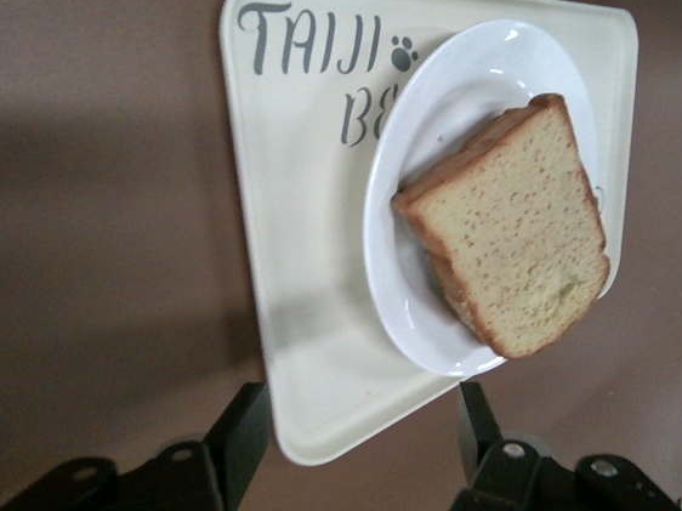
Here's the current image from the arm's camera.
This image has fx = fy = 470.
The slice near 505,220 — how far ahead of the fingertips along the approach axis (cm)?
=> 10.8 cm.
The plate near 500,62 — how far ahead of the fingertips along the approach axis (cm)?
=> 14.0 cm.
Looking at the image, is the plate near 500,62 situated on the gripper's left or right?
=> Right.
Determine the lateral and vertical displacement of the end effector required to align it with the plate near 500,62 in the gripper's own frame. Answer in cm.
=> Right: 7.7 cm, then up: 15.1 cm.
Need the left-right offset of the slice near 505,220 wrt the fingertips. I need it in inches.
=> Right: 2.9 in.
